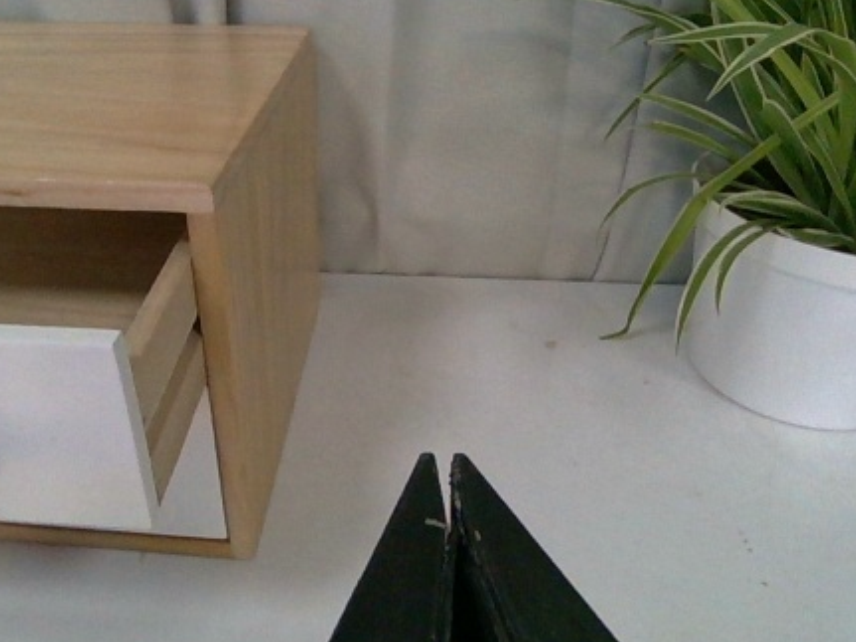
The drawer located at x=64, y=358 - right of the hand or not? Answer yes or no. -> No
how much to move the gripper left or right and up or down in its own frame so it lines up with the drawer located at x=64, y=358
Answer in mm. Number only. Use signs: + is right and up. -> [-94, -62]
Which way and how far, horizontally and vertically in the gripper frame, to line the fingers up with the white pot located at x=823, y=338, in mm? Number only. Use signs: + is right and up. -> [+254, -175]
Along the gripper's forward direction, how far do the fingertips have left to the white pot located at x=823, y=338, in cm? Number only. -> 29.7
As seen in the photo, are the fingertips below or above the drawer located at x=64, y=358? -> Below
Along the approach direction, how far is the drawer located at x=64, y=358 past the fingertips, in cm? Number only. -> 11.4
